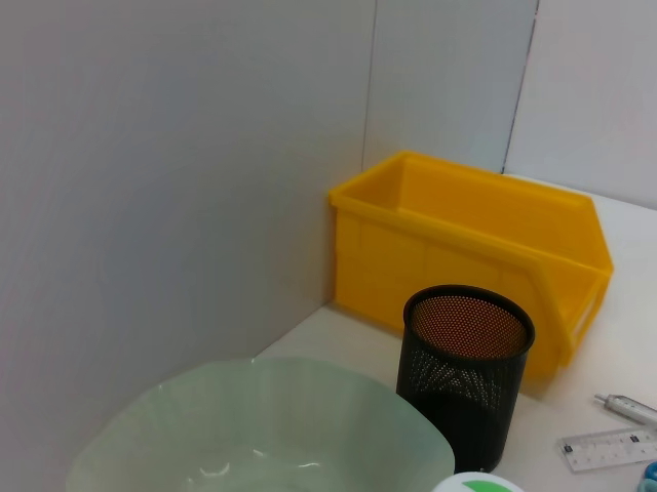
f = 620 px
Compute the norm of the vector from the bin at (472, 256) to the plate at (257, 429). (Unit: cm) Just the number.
20.4
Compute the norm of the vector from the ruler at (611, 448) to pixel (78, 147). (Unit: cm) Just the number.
40.2
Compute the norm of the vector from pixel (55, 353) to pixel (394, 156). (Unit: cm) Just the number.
37.6
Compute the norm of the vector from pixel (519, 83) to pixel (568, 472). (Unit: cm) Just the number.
58.0
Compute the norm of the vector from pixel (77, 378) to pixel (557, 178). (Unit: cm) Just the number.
72.2
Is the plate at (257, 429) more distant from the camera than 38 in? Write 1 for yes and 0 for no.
0
